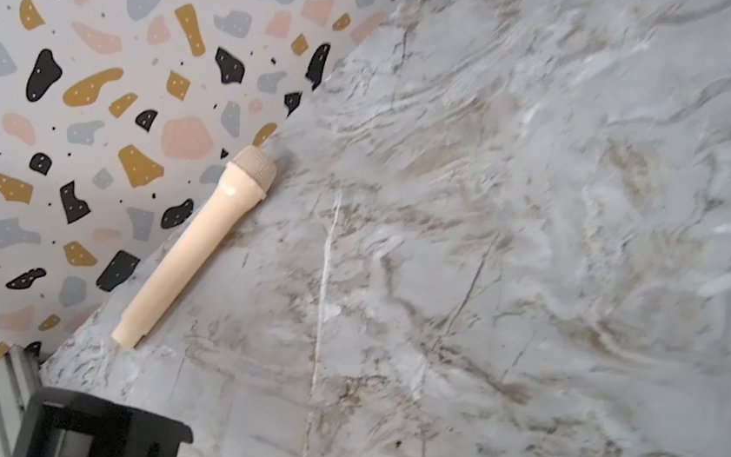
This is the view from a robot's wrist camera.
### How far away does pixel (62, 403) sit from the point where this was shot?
15.0 cm

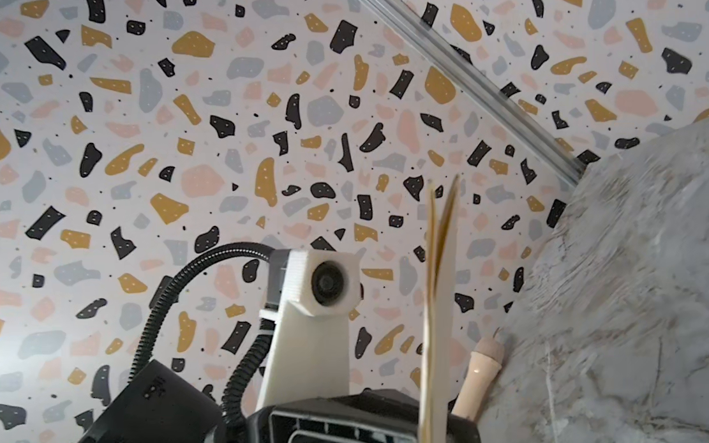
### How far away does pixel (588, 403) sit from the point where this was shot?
41.1 cm

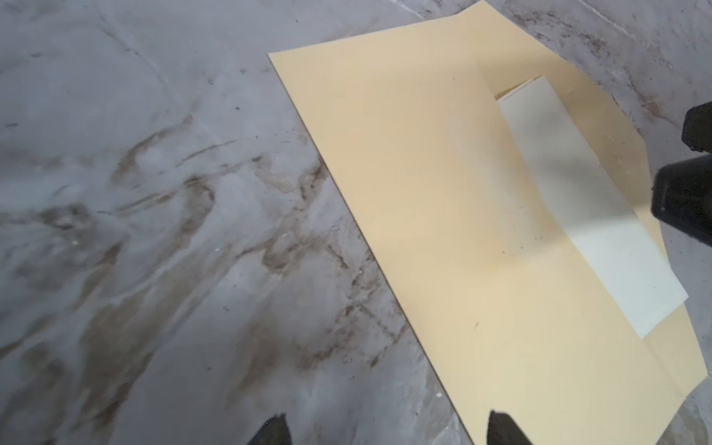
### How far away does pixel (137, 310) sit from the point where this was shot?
11.4 cm

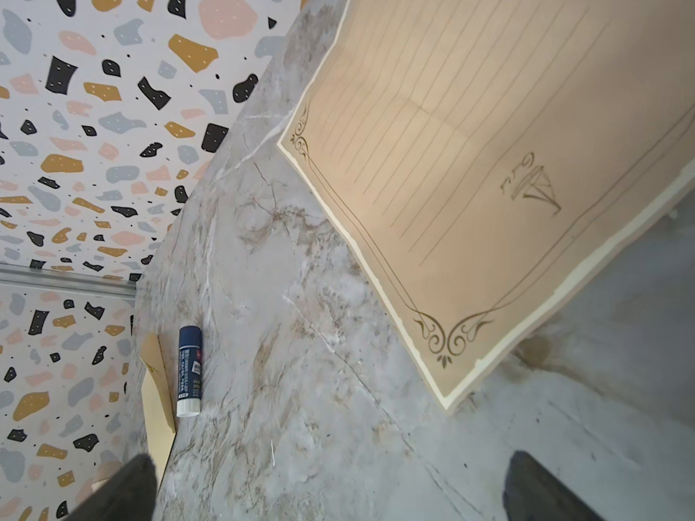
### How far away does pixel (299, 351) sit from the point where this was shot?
27.6 cm

